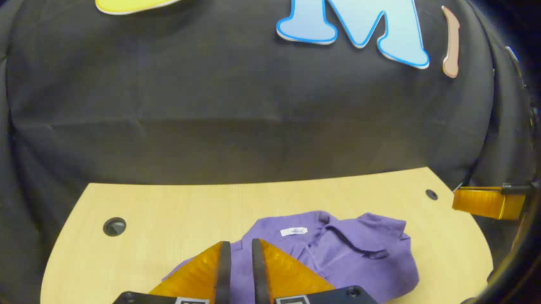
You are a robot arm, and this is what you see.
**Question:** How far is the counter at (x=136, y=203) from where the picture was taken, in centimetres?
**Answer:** 37.6 cm

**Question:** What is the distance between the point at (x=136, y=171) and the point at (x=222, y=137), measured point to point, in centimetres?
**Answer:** 25.9 cm

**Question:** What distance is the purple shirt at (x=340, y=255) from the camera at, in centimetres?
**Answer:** 30.9 cm

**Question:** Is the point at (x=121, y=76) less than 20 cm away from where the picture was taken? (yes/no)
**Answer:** no

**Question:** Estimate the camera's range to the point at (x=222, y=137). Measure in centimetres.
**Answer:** 41.8 cm

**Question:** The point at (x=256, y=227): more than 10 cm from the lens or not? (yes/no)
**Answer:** yes

